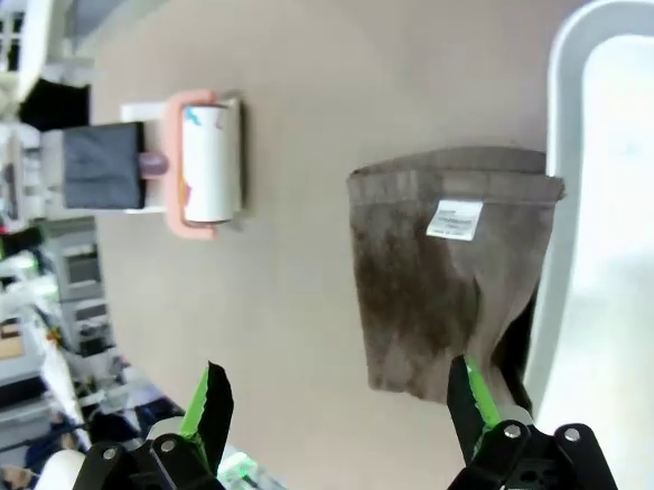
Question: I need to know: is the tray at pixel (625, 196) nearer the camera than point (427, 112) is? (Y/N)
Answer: Y

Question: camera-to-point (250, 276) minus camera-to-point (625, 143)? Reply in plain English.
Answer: Point (250, 276) is farther from the camera than point (625, 143) by 22.7 centimeters.

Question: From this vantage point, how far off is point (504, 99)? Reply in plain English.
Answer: The camera sees point (504, 99) at a depth of 21.8 centimeters.

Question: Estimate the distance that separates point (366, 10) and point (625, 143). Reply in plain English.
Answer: The vector from point (366, 10) to point (625, 143) has a length of 19.9 centimeters.

